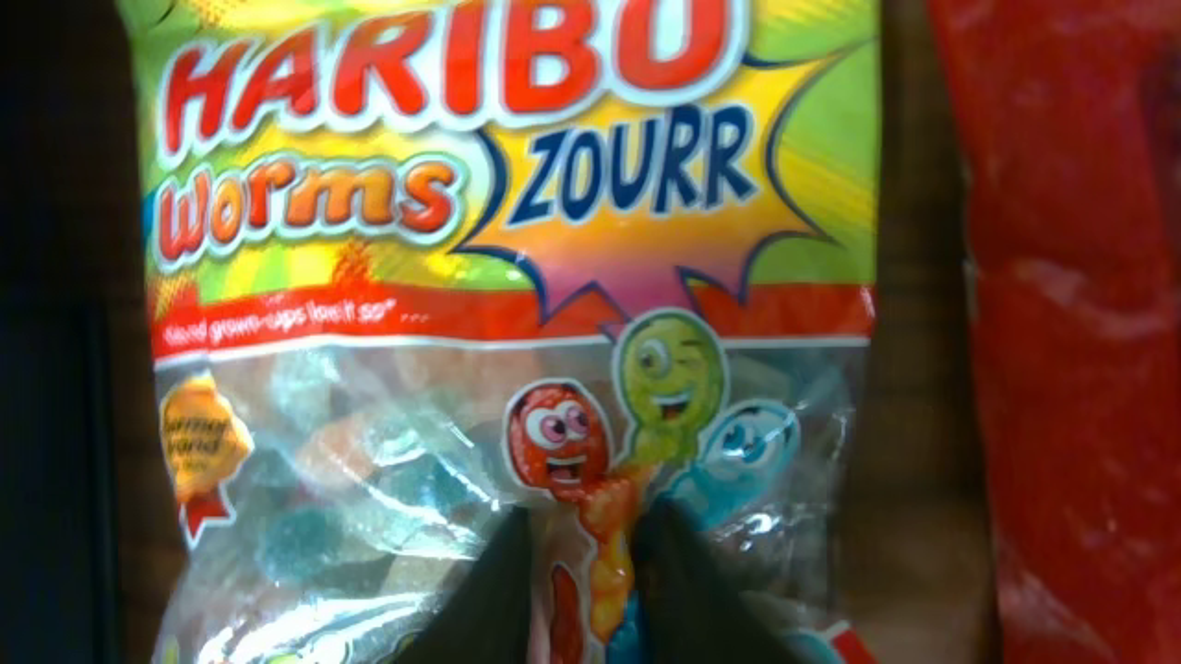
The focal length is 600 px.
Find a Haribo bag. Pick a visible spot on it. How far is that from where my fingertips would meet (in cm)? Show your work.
Where the fingertips would meet: pixel (583, 549), depth ≈ 9.5 cm
Haribo bag: pixel (510, 205), depth ≈ 9.4 cm
Forward = object depth - fingertip depth = 9.4 - 9.5 = -0.1 cm
Right of the fingertips ≈ -1.2 cm
Down from the fingertips ≈ -5.4 cm
Distance = √(forward² + right² + down²) = √((-0.1)² + (-1.2)² + (-5.4)²) = 5.5 cm
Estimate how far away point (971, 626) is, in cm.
10.0
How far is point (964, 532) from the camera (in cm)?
10.0
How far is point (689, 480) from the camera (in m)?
0.086
